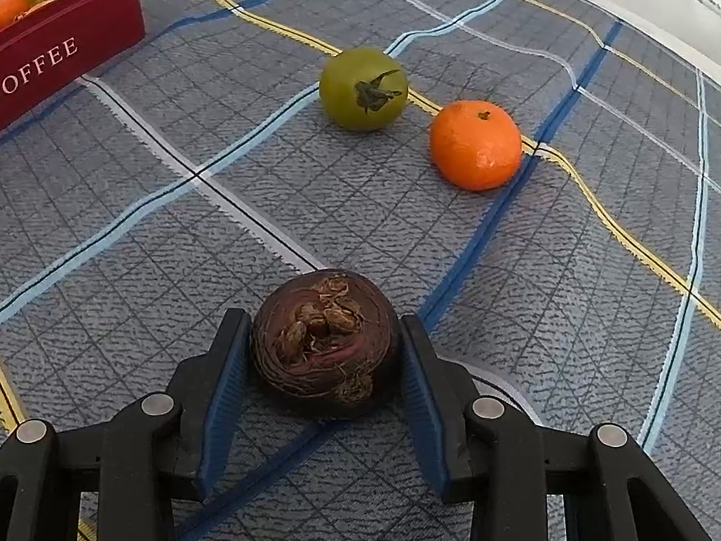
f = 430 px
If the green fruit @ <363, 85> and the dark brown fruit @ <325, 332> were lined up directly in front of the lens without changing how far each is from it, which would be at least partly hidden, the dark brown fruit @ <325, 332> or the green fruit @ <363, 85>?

The green fruit.

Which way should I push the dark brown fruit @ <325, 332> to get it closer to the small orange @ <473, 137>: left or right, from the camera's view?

Right.

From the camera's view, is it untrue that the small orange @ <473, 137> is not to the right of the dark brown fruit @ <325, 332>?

Yes.

